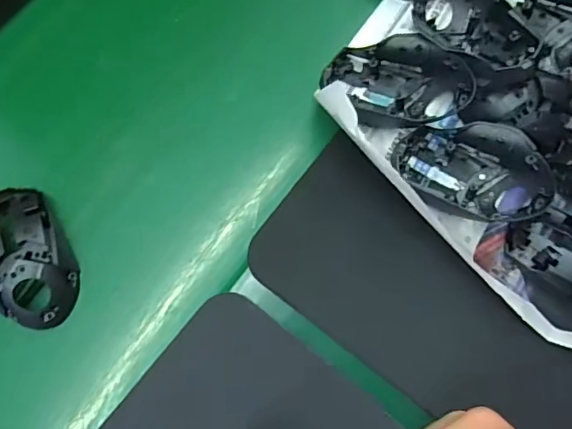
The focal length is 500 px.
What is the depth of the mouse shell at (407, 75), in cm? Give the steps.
Opposite edges: (320, 88), (467, 64)
Actual size: about 12.2 cm
Size in the image = sqrt((467 - 320)^2 + (88 - 64)^2) = 149 px
Distance = focal length * actual size / size in the image = 500 * 12.2 / 149 = 40.9 cm
